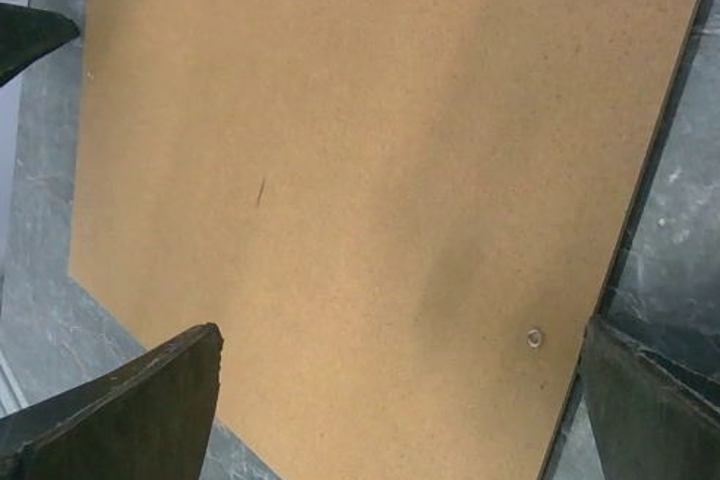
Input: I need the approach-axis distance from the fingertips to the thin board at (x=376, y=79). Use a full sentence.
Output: Measured along the approach axis, the fingertips are short of the thin board at (x=376, y=79) by 0.086 meters.
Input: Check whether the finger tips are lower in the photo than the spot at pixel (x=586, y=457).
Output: No.
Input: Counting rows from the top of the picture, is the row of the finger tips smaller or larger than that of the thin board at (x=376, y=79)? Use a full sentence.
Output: The row number is larger for the finger tips.
